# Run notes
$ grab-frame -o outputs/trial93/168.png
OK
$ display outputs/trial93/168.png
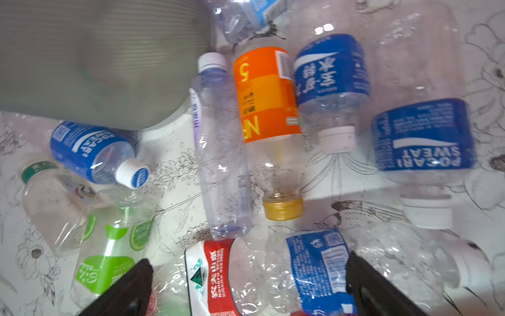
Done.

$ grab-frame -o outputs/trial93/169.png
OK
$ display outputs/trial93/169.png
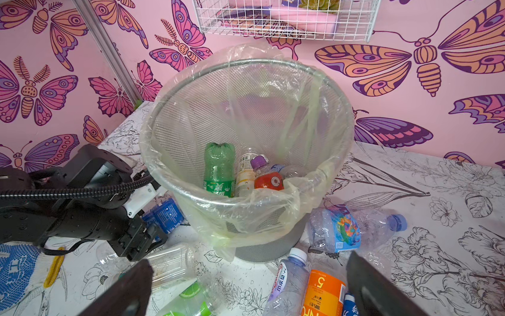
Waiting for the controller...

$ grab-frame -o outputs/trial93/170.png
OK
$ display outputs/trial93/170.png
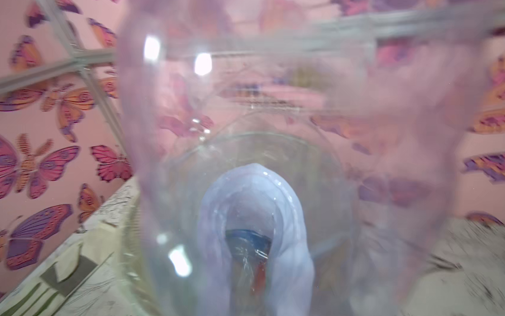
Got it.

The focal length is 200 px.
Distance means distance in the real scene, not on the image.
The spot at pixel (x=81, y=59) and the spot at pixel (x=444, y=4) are 86 cm apart.
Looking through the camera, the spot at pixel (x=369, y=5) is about 33 cm away.
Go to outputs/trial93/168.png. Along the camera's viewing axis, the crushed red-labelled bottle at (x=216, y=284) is 20 cm out.
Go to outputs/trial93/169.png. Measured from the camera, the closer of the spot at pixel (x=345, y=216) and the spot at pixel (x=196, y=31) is the spot at pixel (x=345, y=216).
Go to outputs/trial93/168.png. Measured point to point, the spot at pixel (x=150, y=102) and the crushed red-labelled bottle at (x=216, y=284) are 19 cm apart.
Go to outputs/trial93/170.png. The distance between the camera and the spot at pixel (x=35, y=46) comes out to 53 cm.
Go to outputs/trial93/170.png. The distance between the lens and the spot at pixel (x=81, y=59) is 60 cm.
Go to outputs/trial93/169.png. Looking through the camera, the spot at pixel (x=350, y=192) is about 49 cm away.
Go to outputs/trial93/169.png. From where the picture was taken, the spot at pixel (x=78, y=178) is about 26 cm away.
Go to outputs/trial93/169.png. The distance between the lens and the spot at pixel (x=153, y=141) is 24 cm.
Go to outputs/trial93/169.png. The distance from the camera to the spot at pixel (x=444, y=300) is 35 cm.
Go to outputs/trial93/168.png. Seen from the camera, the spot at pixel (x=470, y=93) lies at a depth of 19 cm.
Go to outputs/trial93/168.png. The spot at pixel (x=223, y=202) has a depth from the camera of 21 cm.
